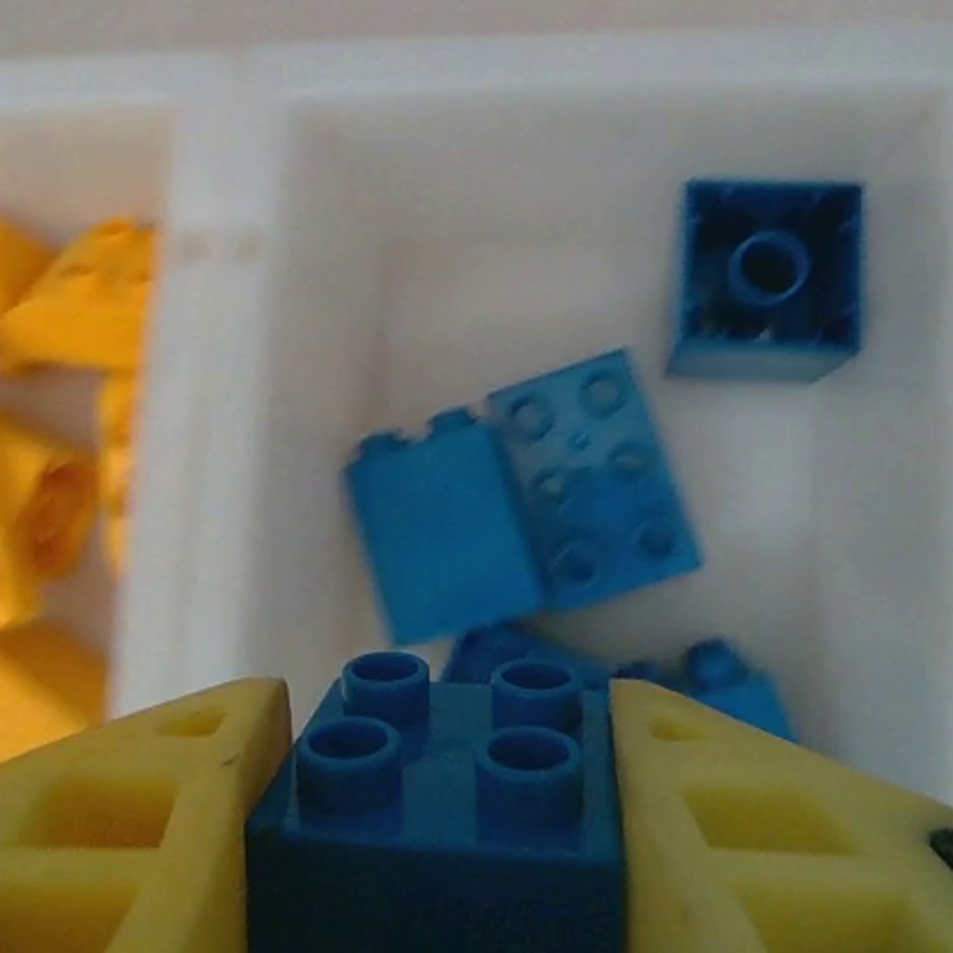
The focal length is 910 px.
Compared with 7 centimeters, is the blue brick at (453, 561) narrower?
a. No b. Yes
b.
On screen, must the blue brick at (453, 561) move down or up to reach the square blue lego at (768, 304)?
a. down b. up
b.
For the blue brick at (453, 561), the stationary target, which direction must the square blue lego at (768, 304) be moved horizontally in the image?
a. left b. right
a.
